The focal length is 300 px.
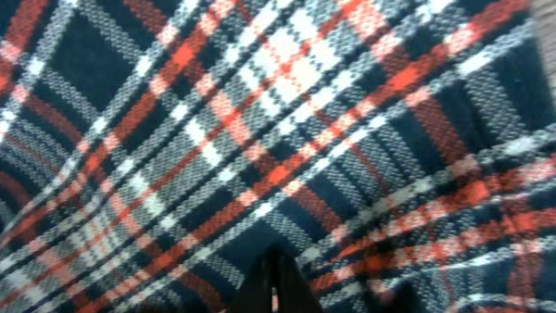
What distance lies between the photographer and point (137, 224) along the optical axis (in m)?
0.10

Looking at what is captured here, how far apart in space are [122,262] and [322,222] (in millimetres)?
71

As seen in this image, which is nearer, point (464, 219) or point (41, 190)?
point (464, 219)

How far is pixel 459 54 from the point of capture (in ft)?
0.22

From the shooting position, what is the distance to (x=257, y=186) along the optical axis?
8.6 cm

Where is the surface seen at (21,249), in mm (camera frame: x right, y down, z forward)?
(-97, 35, 114)

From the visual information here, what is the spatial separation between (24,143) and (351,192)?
105 mm

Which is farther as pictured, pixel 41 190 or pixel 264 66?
pixel 41 190

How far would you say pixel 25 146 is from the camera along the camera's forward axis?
0.323ft

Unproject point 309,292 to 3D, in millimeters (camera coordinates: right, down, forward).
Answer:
(7, 31, 67)

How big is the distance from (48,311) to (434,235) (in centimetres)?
14.4

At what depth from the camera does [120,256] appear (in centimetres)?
10.4

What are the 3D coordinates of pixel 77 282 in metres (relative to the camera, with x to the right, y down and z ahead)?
(-0.076, 0.048, 0.113)

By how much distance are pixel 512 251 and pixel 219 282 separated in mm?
86

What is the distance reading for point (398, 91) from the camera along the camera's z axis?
7.2cm

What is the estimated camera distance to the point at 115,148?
0.09 meters

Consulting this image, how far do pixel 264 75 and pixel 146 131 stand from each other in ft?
0.13

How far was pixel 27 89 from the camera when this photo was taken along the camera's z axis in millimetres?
88

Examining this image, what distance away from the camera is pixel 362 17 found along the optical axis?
0.220ft

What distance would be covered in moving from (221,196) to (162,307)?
0.05 m

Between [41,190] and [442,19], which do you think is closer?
[442,19]
